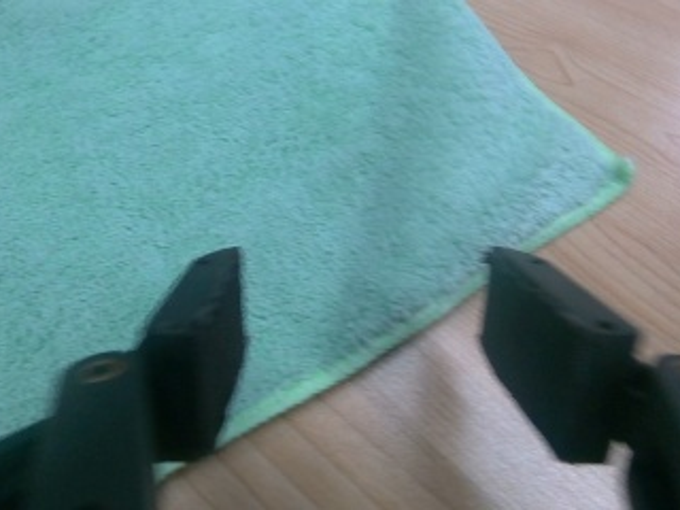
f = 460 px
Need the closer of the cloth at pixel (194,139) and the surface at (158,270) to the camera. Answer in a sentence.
Measured from the camera, the closer of the cloth at pixel (194,139) and the surface at (158,270) is the surface at (158,270).
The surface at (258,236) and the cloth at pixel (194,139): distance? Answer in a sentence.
The straight-line distance between the surface at (258,236) and the cloth at pixel (194,139) is 5.0 centimetres.
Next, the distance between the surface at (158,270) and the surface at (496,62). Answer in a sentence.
Measured in 3D, the distance from the surface at (158,270) to the surface at (496,62) is 15.2 centimetres.
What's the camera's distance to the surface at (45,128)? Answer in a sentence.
The surface at (45,128) sits 17.8 centimetres from the camera.
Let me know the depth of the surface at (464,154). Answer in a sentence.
The surface at (464,154) is at a depth of 16.8 centimetres.
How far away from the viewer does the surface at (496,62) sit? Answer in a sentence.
The surface at (496,62) sits 18.6 centimetres from the camera.
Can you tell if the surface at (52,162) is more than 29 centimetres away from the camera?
no
